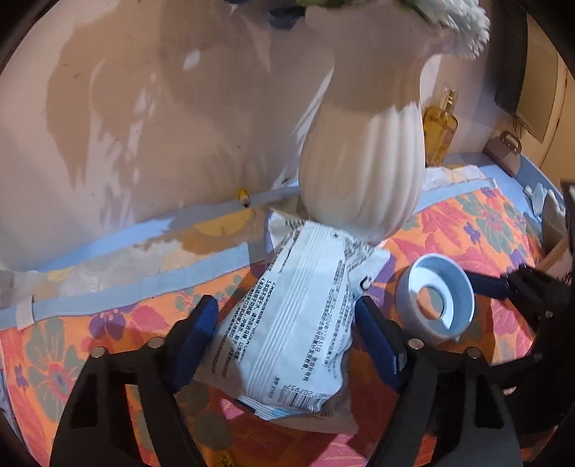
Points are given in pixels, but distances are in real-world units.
Prompt: Between point (440, 287) and point (120, 308), how far is it? Round it.
Response: Approximately 10 inches

Prompt: Where in the image do you see a white ribbed ceramic vase, and how far from the camera (in inches)? Not visible? Then just say "null".
Response: (363, 169), 4 inches

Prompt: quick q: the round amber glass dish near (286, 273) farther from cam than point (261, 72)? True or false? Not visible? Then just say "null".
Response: null

Prompt: What distance is there between point (112, 212) and point (379, 217)? Round it.
Response: Approximately 10 inches

